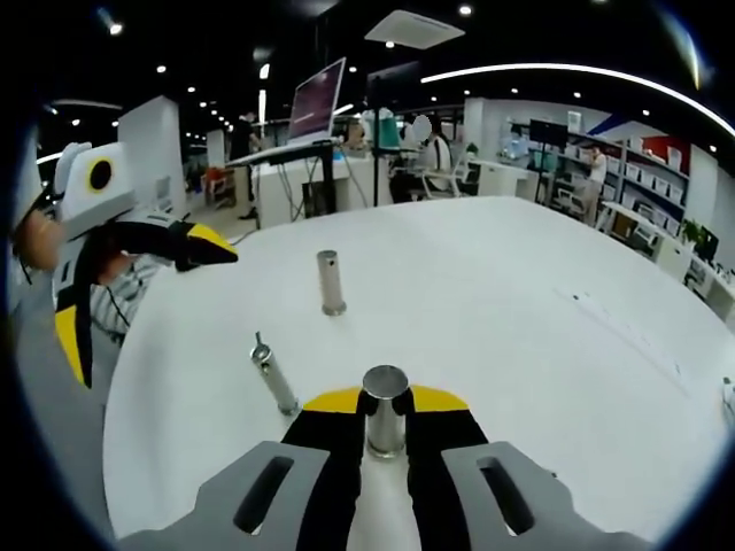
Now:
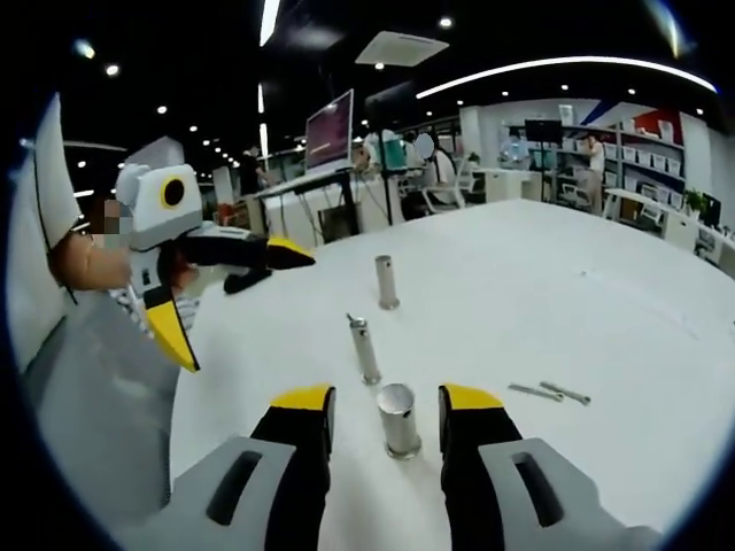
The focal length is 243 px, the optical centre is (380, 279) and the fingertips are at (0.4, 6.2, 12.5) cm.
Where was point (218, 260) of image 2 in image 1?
[145, 249]
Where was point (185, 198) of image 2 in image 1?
[112, 181]
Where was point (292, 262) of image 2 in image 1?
[215, 257]
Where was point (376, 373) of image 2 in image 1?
[292, 403]
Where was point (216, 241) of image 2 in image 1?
[143, 228]
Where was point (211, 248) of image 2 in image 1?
[139, 235]
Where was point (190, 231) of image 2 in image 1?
[119, 215]
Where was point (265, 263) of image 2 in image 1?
[188, 256]
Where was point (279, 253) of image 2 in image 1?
[202, 245]
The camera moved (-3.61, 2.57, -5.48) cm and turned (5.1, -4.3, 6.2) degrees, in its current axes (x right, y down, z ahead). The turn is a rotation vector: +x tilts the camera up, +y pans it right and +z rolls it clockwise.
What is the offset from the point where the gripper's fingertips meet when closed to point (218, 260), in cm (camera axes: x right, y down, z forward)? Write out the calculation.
In image 1: (145, 249)
Lens distortion: too large to triangulate
Depth by eye ≈ 19.0 cm
Right of the camera ≈ -15.1 cm
Down from the camera ≈ -1.8 cm
From the fingertips = (right, down, depth) - fingertips = (-15.1, -1.8, 19.0) - (0.4, 6.2, 12.5) = (-15.5, -8.0, 6.5) cm
Between the fingers? no
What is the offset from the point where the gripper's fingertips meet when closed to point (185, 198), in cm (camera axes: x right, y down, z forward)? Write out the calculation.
In image 1: (112, 181)
Lens distortion: too large to triangulate
Depth by eye ≈ 15.4 cm
Right of the camera ≈ -17.3 cm
Down from the camera ≈ -7.2 cm
From the fingertips = (right, down, depth) - fingertips = (-17.3, -7.2, 15.4) - (0.4, 6.2, 12.5) = (-17.7, -13.4, 2.9) cm
Between the fingers? no
